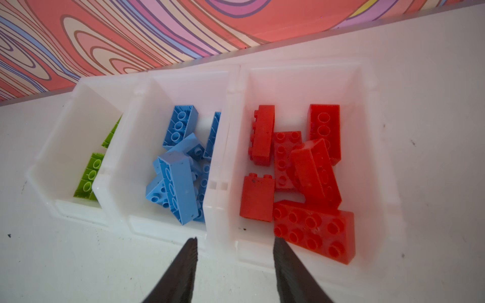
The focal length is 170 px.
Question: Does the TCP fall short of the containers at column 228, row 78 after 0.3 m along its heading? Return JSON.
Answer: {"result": false}

